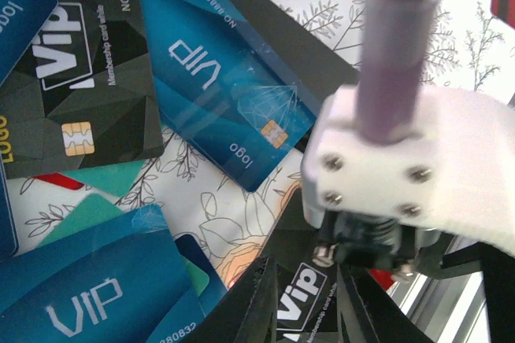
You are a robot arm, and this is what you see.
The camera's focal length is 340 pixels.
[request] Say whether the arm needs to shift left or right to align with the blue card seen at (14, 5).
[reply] Left
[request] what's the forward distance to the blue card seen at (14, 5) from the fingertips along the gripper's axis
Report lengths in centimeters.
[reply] Around 4.7 centimeters
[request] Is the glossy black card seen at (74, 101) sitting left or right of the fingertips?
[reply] Left
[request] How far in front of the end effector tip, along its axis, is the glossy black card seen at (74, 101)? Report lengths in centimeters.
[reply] Around 4.0 centimeters
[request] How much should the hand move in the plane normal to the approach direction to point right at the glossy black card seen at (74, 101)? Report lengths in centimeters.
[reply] Left by 8.1 centimeters, up by 3.9 centimeters
